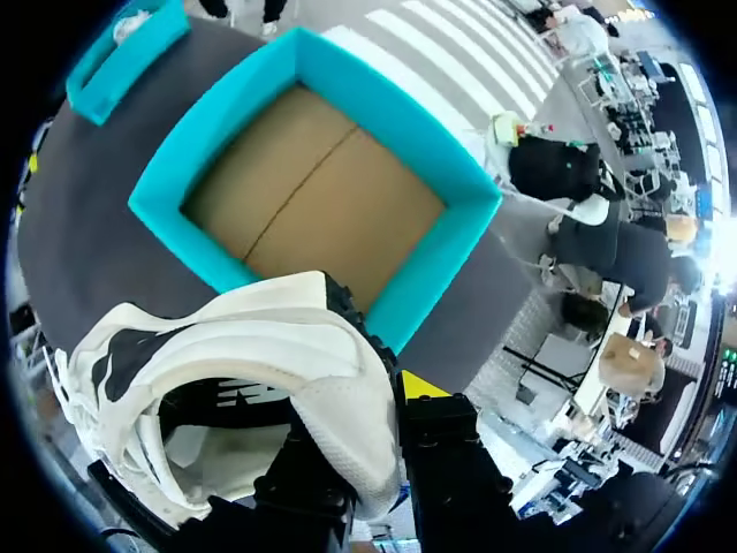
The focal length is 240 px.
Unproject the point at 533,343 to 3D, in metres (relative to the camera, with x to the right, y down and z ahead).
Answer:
(1.262, 0.511, 1.731)

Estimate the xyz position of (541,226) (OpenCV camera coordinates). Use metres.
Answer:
(1.213, -0.441, 1.554)

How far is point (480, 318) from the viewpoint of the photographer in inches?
19.31

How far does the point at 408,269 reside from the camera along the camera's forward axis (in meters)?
0.379

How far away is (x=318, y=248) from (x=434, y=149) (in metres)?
0.222

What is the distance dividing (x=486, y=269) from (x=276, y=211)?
1.339ft

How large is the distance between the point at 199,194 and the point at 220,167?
5.3 centimetres

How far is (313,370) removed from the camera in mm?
75

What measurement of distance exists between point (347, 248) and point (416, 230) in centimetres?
12.0

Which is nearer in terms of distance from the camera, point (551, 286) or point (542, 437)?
point (551, 286)

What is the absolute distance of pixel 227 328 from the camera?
0.249 ft

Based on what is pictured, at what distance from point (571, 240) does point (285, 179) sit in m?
1.283

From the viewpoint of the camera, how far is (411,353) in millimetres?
449

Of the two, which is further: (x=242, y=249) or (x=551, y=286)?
(x=551, y=286)

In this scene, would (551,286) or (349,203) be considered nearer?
(349,203)

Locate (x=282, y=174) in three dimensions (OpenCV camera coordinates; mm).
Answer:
(-154, -165, 317)

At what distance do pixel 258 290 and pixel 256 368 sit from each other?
0.164ft

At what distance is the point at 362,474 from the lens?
5.9 cm

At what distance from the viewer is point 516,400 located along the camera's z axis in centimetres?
180.9

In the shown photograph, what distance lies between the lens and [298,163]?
321 millimetres

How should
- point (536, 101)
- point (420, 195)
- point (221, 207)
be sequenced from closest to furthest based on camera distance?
point (221, 207) → point (420, 195) → point (536, 101)

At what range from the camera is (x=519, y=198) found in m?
0.901

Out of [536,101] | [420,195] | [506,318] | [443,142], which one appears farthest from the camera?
[536,101]
